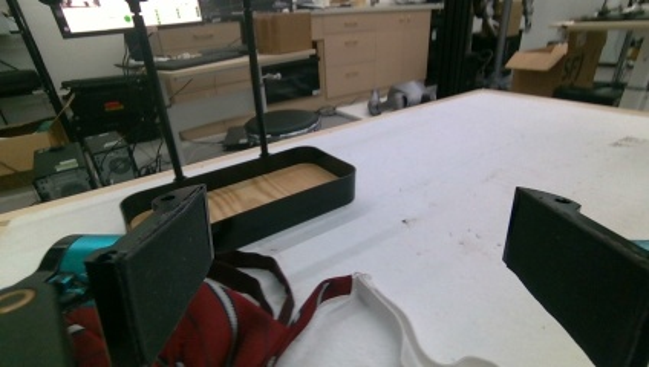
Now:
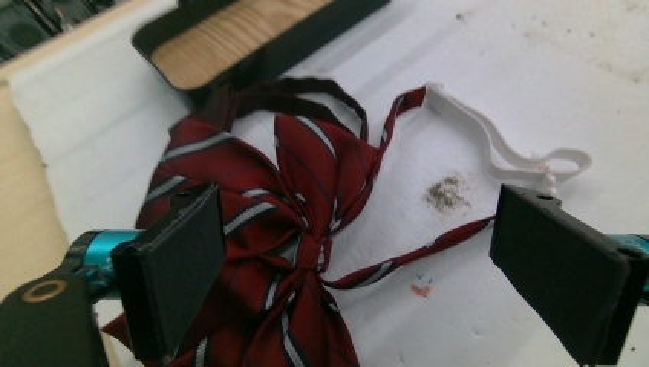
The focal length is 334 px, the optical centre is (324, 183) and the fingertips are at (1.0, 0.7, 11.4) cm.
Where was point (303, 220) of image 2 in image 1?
out of view
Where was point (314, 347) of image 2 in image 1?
out of view
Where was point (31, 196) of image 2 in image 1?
out of view
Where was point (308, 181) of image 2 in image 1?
[197, 351]
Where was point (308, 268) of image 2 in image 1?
out of view
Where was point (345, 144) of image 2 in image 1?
[253, 320]
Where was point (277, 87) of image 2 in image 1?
[226, 259]
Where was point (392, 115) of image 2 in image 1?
[313, 298]
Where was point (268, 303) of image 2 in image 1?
out of view
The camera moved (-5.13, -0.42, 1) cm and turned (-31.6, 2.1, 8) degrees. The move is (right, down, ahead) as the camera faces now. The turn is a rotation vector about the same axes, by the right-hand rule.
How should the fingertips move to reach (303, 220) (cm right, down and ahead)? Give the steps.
Same point in image 1: out of view, so can't triangulate
Depth by eye ≈ 15.2 cm
Right of the camera = (x - centre x) * depth / focal length = (303 - 324) * 15.2 / 334 = -1.0 cm
Down from the camera = (y - centre y) * depth / focal length = (220 - 183) * 15.2 / 334 = 1.7 cm
From the fingertips = (right, down, depth) - fingertips = (-1.0, 1.7, 15.2) - (1.0, 0.7, 11.4) = (-2.0, 1.0, 3.8) cm
Between the fingers? no
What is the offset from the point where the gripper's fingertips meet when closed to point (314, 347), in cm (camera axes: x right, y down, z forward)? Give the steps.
Same point in image 1: out of view, so can't triangulate
Depth by eye ≈ 13.3 cm
Right of the camera = (x - centre x) * depth / focal length = (314 - 324) * 13.3 / 334 = -0.4 cm
Down from the camera = (y - centre y) * depth / focal length = (347 - 183) * 13.3 / 334 = 6.5 cm
From the fingertips = (right, down, depth) - fingertips = (-0.4, 6.5, 13.3) - (1.0, 0.7, 11.4) = (-1.4, 5.8, 1.9) cm
Between the fingers? no
